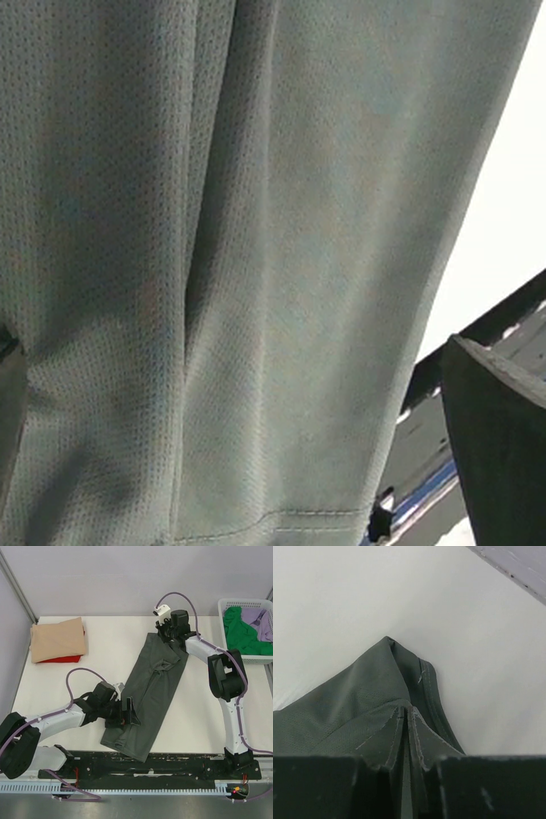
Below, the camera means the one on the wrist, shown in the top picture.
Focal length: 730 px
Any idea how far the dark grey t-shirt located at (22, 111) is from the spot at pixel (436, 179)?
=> approx. 12.3 centimeters
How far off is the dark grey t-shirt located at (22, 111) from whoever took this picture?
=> approx. 12.2 centimeters
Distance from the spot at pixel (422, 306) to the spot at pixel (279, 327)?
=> approx. 5.5 centimeters
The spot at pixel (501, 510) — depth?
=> approx. 11.6 centimeters
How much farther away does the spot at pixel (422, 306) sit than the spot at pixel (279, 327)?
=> approx. 3.2 centimeters
